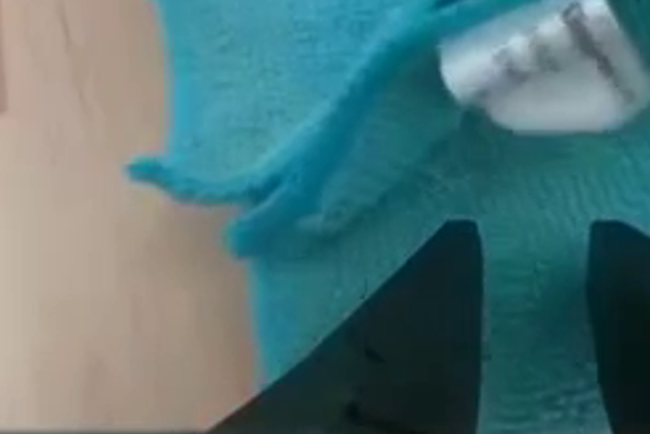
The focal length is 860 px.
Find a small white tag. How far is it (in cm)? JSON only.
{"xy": [548, 62], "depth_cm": 12.3}
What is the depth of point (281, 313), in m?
0.129
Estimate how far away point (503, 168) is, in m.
0.134
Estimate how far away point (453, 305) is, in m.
0.080
